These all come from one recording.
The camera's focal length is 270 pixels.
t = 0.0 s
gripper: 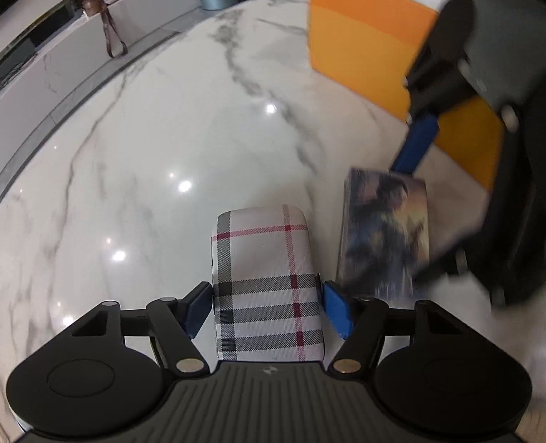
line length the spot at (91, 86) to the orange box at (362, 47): 142.8 cm
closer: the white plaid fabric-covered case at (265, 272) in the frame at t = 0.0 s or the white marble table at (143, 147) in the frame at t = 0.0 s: the white plaid fabric-covered case
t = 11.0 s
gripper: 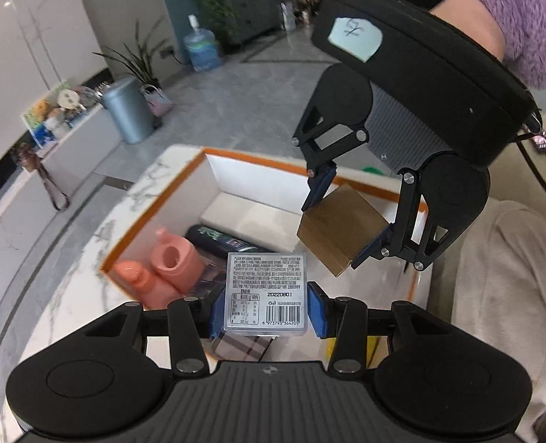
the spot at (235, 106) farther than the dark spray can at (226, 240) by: 120.0 cm
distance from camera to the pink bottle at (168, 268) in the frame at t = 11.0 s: 30.2 cm
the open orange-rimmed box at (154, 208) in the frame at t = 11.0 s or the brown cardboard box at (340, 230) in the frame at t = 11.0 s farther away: the open orange-rimmed box
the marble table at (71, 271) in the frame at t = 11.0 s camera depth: 40.8 cm
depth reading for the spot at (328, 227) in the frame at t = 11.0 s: 20.9 cm
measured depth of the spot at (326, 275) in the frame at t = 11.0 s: 33.5 cm
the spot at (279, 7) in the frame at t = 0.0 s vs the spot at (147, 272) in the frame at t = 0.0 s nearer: the spot at (147, 272) in the frame at t = 0.0 s
